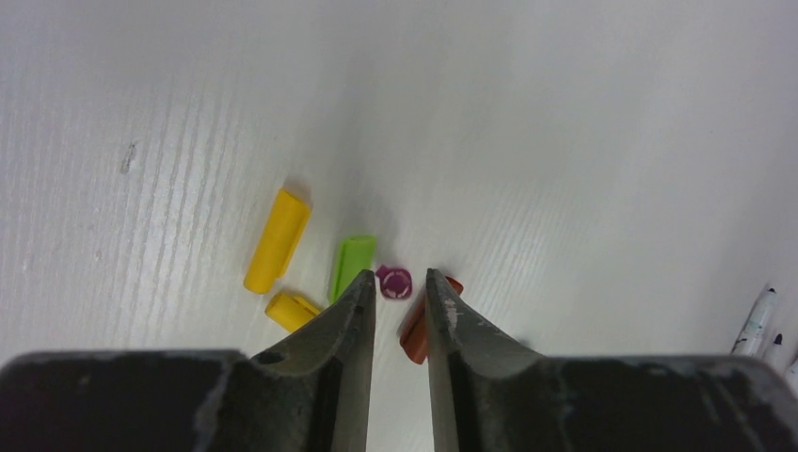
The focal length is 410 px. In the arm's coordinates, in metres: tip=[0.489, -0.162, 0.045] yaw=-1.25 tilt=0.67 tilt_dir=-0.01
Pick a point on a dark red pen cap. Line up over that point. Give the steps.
Dark red pen cap: at (414, 334)
Going straight down, the gripper lands at: (383, 253)
Error right in the image ≈ 0.013 m
Error up in the image ≈ -0.039 m
Image right, in the arm's axes = (cos(yaw), sin(yaw)) = (cos(-1.25), sin(-1.25)) = (0.315, -0.949)
Image up, in the arm's axes = (-sin(yaw), cos(yaw)) = (0.949, 0.315)
Move = error right · image right + error up · image up = 0.013 · (0.315, -0.949) + (-0.039) · (0.949, 0.315) = (-0.033, -0.025) m
New position = tip + move = (0.489, -0.162) + (-0.033, -0.025) = (0.456, -0.187) m
Length of the move = √((-0.033)² + (-0.025)²) = 0.041 m
Lined up before moving (within 0.02 m)? 0.041 ≥ 0.02, so no
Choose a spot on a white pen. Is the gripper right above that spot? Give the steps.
White pen: at (752, 336)
Going straight down, the gripper lands at: (383, 253)
Error right in the image ≈ 0.232 m
Error up in the image ≈ -0.075 m
Image right, in the arm's axes = (cos(yaw), sin(yaw)) = (cos(-1.25), sin(-1.25)) = (0.315, -0.949)
Image up, in the arm's axes = (-sin(yaw), cos(yaw)) = (0.949, 0.315)
Move = error right · image right + error up · image up = 0.232 · (0.315, -0.949) + (-0.075) · (0.949, 0.315) = (0.002, -0.244) m
New position = tip + move = (0.489, -0.162) + (0.002, -0.244) = (0.491, -0.406) m
Length of the move = √(0.002² + (-0.244)²) = 0.244 m
Lined up (within 0.02 m)? 0.244 ≥ 0.02, so no
